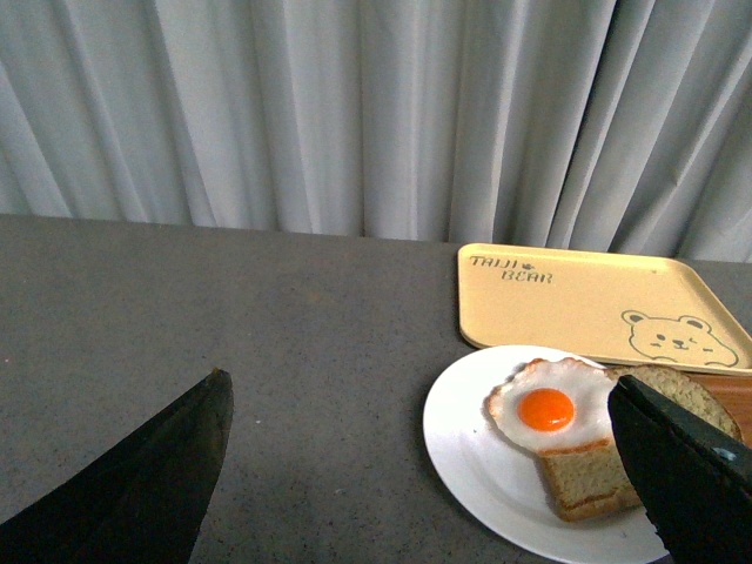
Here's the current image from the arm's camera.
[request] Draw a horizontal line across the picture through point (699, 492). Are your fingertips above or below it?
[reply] above
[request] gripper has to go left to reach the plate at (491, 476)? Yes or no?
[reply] no
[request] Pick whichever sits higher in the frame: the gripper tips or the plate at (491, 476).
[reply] the gripper tips
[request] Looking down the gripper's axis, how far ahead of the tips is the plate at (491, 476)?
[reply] approximately 15.9 cm
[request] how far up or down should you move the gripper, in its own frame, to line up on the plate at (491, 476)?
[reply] down 23.3 cm
